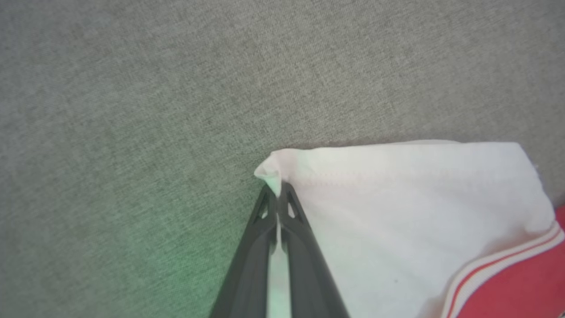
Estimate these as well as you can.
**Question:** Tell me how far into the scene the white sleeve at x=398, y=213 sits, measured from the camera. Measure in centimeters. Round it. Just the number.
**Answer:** 10

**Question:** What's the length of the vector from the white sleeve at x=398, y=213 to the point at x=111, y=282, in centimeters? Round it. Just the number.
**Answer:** 14

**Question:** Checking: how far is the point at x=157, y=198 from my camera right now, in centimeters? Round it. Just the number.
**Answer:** 10

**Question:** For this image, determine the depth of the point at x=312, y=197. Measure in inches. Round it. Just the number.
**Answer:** 4

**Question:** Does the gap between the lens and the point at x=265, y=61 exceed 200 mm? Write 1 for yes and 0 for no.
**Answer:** 0

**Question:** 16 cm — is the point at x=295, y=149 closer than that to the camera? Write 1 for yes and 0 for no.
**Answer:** 1

